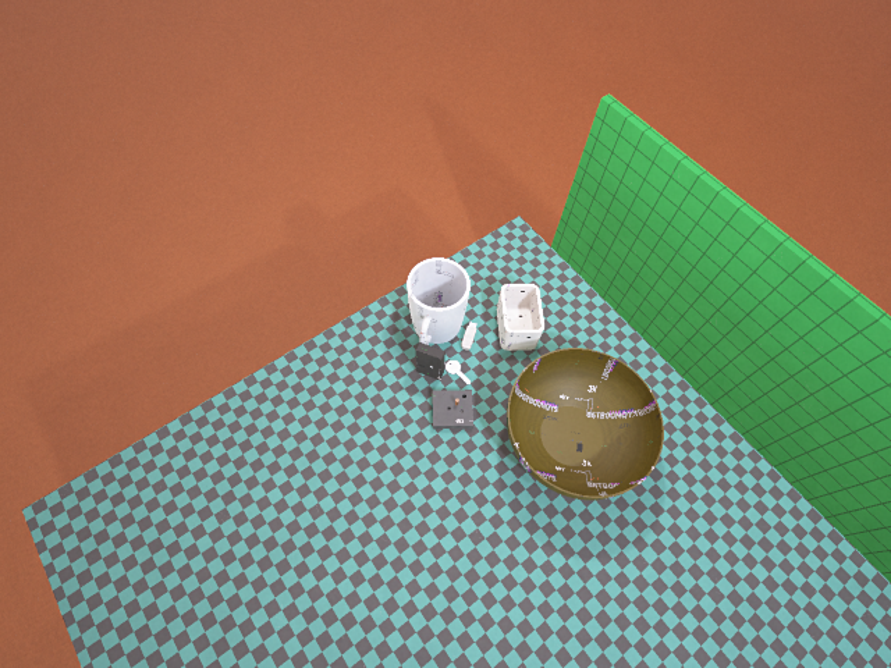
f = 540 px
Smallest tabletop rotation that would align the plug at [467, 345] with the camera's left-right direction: 73°
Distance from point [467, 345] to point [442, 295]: 103 mm
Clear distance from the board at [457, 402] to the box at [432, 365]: 23 mm
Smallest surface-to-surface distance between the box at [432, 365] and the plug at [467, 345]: 55 mm
